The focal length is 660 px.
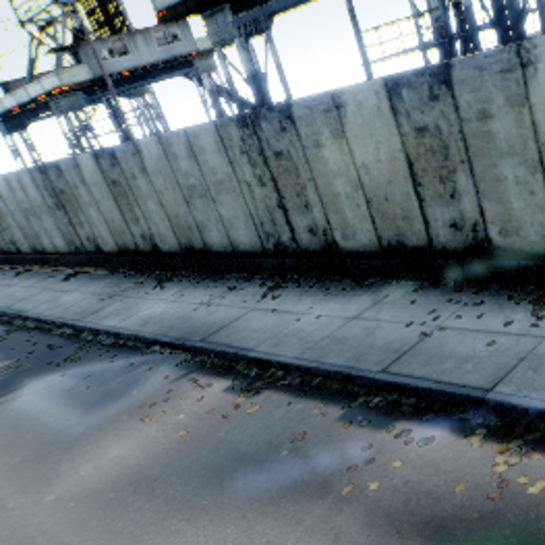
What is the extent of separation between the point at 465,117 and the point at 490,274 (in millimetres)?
2491

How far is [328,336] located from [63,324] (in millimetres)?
9415

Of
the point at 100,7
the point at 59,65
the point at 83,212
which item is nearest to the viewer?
the point at 83,212

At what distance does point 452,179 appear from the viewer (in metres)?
10.2

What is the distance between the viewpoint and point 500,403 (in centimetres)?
714

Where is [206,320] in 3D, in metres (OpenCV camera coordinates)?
(-1.23, 1.02, 13.93)

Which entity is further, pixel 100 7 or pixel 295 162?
pixel 100 7

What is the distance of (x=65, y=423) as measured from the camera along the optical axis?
11889 millimetres

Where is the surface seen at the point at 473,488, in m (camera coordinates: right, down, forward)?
(1.99, 2.15, 6.19)

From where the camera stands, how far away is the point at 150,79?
43.7 m

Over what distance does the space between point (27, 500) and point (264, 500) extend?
155 inches

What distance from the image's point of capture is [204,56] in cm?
4579

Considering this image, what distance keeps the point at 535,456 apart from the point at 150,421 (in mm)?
6329

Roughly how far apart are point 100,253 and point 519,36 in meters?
14.2

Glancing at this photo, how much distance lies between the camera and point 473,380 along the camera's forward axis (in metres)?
7.75

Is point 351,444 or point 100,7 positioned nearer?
point 351,444

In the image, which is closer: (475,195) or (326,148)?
(475,195)

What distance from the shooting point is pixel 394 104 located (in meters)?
10.5

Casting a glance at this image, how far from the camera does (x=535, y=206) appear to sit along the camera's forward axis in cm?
918

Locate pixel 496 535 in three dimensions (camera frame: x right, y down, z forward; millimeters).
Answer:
(1985, 2356, 5454)

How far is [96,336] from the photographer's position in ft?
53.5

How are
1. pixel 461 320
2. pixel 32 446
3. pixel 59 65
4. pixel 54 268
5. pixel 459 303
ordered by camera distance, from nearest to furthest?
pixel 461 320, pixel 459 303, pixel 32 446, pixel 54 268, pixel 59 65

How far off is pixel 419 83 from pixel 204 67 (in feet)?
124
